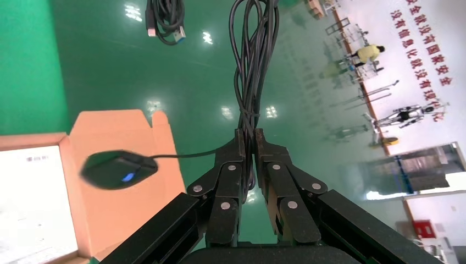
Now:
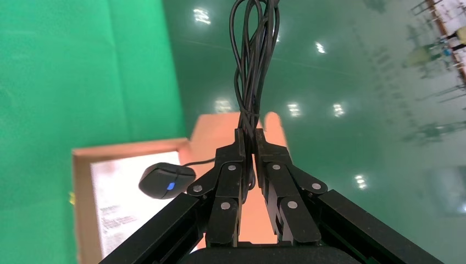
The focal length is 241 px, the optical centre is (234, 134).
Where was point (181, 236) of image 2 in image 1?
on the gripper
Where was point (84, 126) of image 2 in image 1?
out of view
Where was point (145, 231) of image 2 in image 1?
on the gripper
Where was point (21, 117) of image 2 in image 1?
out of view
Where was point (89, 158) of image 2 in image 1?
out of view
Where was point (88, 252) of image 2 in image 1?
out of view
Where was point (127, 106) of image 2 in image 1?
out of view
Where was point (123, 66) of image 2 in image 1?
out of view
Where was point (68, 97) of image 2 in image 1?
out of view
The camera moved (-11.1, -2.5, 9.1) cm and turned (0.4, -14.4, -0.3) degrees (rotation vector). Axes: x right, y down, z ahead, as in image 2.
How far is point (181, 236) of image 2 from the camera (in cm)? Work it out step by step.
Same point in image 1: it moves with the camera, so can't triangulate
Depth by eye ≈ 8.7 cm
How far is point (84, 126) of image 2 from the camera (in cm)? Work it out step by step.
Same point in image 1: out of view, so can't triangulate
Depth by eye ≈ 39.4 cm
